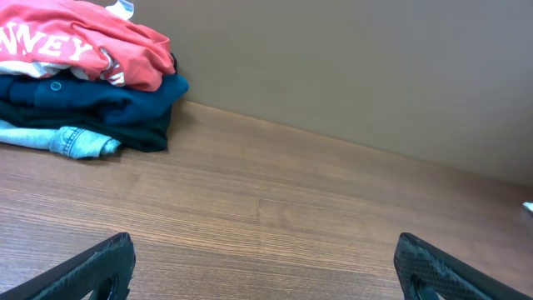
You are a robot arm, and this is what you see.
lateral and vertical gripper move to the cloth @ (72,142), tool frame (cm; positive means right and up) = (-24, -7)
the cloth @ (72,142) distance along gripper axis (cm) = 23
